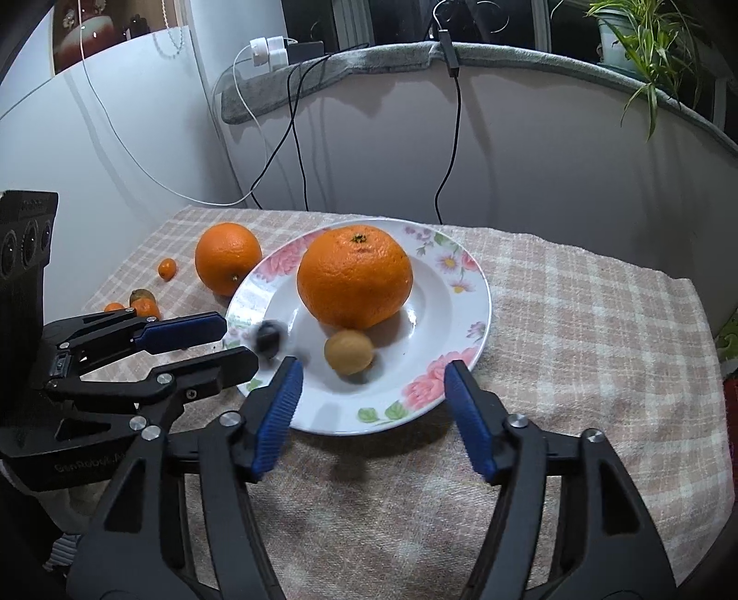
Calculate the distance from the checked beige tablecloth @ (576, 333) to the spot at (263, 107).
55.1 centimeters.
camera to the spot at (322, 337) distance pls
19.6 centimeters.
Is the distance from the camera to the spot at (263, 107) smaller than the distance from the camera to the checked beige tablecloth @ (576, 333)?
No.
Which one is closer to the lens, the spot at (559, 128) or the spot at (325, 252), in this image?
The spot at (325, 252).
